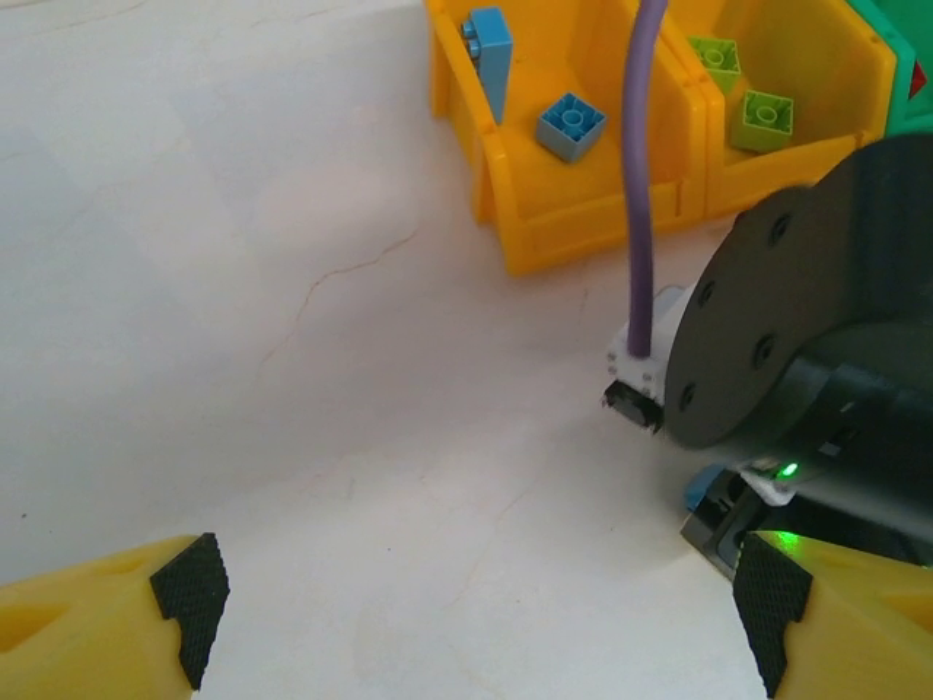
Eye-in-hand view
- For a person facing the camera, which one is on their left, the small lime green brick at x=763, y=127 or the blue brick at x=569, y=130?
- the small lime green brick
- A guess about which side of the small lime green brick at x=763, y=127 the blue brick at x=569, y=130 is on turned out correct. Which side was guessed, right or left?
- left
